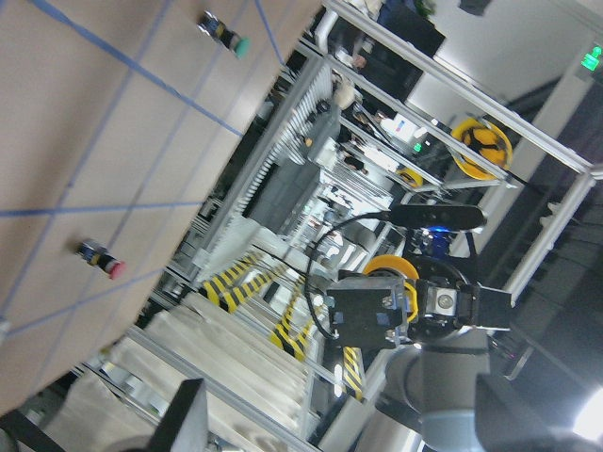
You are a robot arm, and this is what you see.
What's the camera depth reading for the spot at pixel (18,91)? 45.0 centimeters
The spot at pixel (89,141) is how far from the camera? 61.8 centimeters
What distance is the spot at pixel (214,152) from the camera at? 116.7 centimeters
